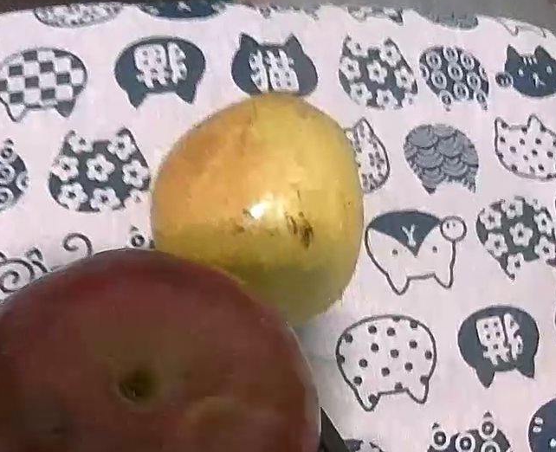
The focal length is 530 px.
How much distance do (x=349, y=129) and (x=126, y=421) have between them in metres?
0.186

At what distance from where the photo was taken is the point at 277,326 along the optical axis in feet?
0.325

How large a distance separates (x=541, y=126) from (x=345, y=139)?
148 millimetres

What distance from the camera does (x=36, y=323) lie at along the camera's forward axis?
8.3 centimetres

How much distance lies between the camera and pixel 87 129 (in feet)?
0.693

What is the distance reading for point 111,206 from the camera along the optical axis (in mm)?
203

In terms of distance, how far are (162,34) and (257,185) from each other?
0.114 meters

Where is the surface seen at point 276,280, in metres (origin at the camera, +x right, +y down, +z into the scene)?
(0.000, 0.015, 0.154)

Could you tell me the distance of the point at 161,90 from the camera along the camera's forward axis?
22.0 cm

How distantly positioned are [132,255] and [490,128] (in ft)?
0.702

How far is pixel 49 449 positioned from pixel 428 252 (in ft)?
0.599

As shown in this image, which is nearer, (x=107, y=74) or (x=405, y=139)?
(x=107, y=74)

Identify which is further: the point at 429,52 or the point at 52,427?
the point at 429,52

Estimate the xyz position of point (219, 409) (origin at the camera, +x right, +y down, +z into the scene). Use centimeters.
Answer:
(-0.9, 2.9, 8.2)

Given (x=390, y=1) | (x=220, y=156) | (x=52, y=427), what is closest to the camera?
(x=52, y=427)

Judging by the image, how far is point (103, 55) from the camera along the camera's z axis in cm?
21.9

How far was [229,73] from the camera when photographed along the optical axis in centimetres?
22.8

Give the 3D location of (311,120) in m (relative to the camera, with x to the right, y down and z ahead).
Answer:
(0.011, -0.032, 0.165)

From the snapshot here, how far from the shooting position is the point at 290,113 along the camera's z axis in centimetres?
16.4

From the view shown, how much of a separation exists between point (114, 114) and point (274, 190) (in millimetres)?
100

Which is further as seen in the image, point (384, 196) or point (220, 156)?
point (384, 196)

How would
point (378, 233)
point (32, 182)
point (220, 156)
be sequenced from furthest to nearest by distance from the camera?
point (378, 233), point (32, 182), point (220, 156)

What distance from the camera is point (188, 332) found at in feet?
0.288
